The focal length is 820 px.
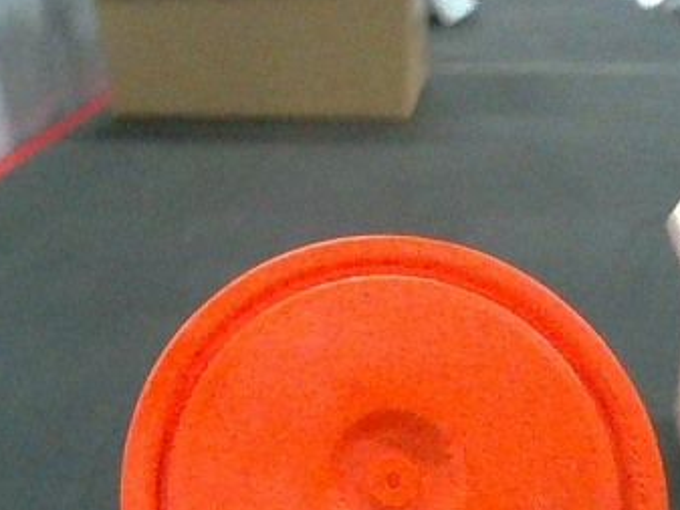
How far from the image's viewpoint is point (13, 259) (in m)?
0.787

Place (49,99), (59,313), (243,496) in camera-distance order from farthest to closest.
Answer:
(49,99)
(59,313)
(243,496)

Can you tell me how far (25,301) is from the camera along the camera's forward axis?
705 mm

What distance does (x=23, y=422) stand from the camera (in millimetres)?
532

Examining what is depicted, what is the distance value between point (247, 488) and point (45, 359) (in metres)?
0.587

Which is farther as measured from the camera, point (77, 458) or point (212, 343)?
point (77, 458)

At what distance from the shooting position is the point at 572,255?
0.760 metres

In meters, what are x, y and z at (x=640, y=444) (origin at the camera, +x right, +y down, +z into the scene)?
(0.025, 0.016, 0.068)

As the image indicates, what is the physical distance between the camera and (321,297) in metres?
0.071

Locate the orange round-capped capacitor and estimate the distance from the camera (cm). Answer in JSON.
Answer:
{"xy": [394, 508], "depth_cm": 6.8}

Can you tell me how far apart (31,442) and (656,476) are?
19.99 inches

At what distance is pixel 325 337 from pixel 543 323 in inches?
0.73

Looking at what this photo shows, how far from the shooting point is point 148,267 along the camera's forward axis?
0.763 metres

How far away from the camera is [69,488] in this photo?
0.466 m

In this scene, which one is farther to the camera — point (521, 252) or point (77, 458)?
point (521, 252)

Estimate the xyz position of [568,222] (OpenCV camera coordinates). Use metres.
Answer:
(0.226, -0.031, 0.834)

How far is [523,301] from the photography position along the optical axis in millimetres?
71

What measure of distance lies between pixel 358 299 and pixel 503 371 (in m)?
0.014
